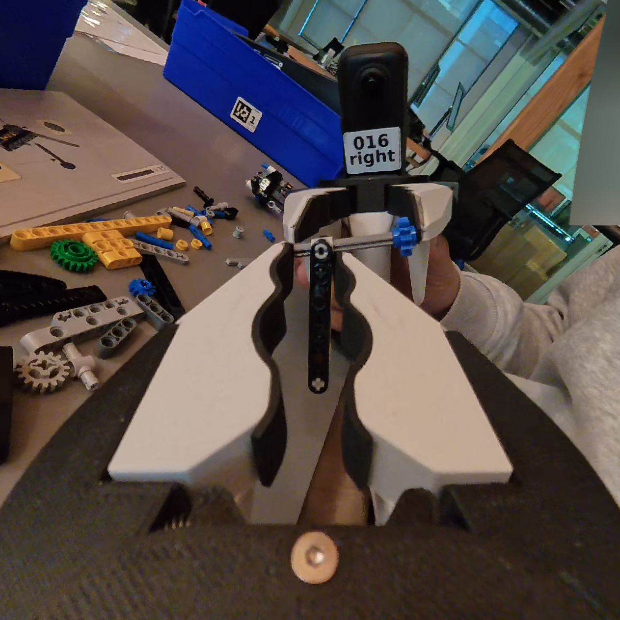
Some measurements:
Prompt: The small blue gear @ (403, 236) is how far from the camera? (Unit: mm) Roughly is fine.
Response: Looks like 139mm.

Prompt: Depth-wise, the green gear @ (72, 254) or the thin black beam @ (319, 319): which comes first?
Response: The thin black beam is closest.

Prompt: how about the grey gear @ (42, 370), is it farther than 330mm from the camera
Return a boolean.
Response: False

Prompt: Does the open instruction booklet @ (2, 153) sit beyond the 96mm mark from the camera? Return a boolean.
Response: True

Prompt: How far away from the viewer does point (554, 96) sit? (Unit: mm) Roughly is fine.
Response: I'd estimate 2337mm.

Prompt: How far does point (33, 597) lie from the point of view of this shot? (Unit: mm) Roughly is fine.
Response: The camera is 53mm from point (33, 597).

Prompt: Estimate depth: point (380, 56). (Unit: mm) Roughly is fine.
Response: Depth: 234mm.

